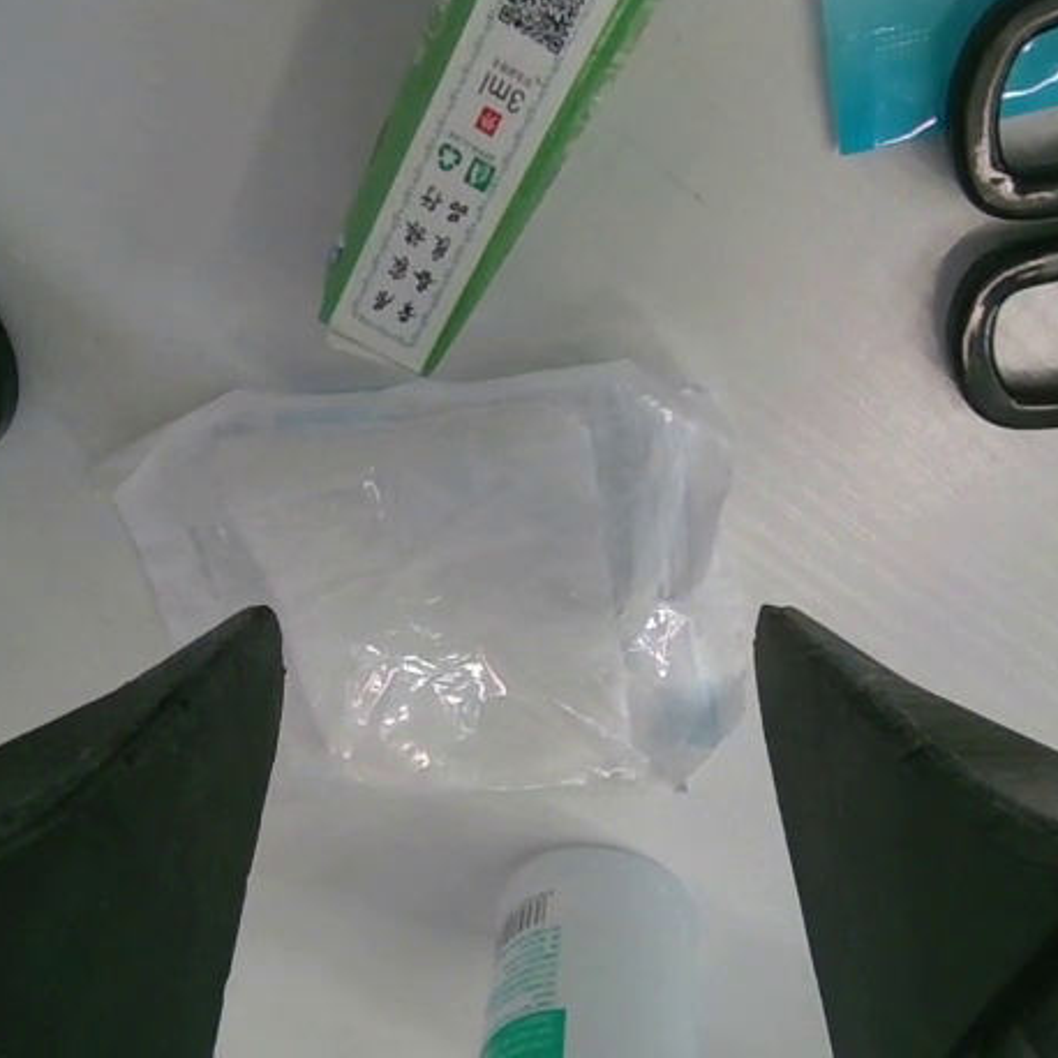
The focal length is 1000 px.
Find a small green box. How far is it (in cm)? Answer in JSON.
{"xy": [548, 8], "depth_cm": 10.5}
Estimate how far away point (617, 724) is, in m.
0.20
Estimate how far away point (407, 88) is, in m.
0.12
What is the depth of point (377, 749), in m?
0.21
